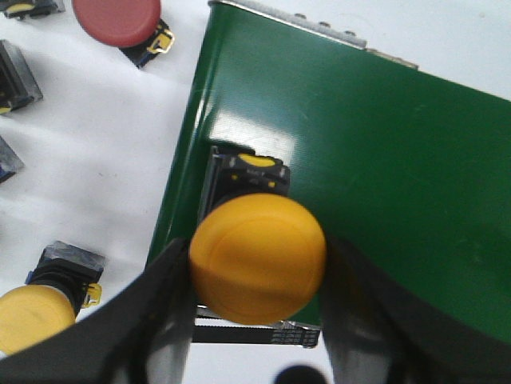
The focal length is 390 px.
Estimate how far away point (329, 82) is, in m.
0.202
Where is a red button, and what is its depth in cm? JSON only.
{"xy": [120, 23], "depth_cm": 17.7}
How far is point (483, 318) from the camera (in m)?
0.238
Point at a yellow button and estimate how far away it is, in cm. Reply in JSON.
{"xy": [258, 250], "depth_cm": 11.2}
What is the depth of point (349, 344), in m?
0.098
